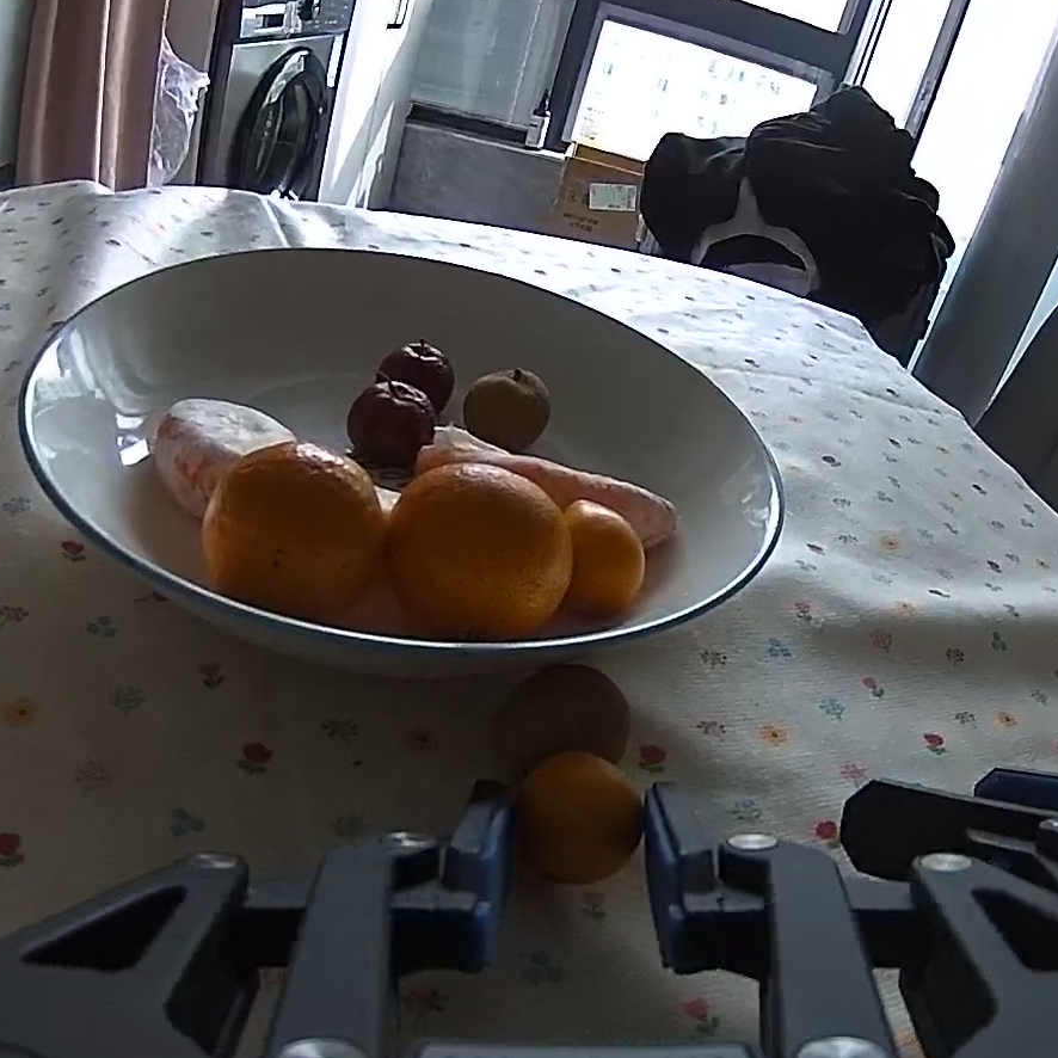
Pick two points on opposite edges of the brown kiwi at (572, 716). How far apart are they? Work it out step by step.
Physical span: about 2.8 cm
Opposite edges: (491, 733), (628, 705)
Span in pixels = sqrt((628 - 491)^2 + (733 - 705)^2) = 140 px
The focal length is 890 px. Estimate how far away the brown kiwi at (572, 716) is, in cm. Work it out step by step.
Depth = focal length * physical span / span in pixels = 890 * 2.8 / 140 = 17.8 cm
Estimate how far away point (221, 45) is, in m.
1.262
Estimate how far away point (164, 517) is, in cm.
20.3
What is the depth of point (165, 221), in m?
0.375
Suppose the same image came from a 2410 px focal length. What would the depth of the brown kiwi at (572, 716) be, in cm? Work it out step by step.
Depth = focal length * physical span / span in pixels = 2410 * 2.8 / 140 = 48.2 cm
